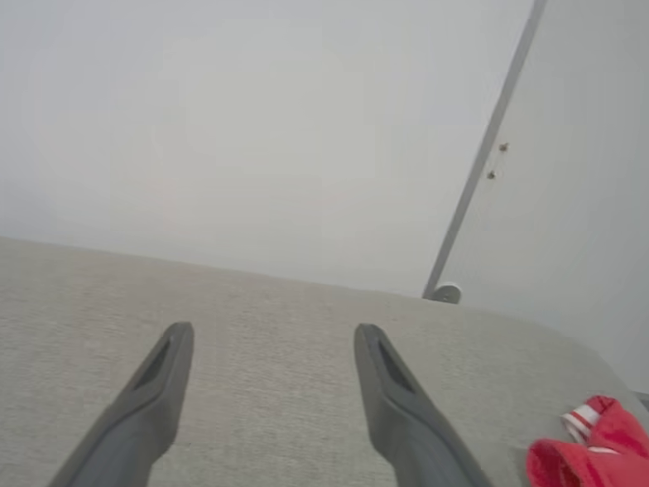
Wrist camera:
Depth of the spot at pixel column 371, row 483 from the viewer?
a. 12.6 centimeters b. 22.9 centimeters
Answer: b.
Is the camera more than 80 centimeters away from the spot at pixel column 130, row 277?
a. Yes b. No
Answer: b.
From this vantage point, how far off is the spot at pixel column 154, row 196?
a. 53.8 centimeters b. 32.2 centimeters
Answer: a.
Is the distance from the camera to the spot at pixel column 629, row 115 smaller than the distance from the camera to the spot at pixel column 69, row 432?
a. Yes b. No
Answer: b.
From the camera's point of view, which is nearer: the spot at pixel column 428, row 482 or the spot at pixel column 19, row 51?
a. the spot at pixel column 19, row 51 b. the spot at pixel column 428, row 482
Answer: b.
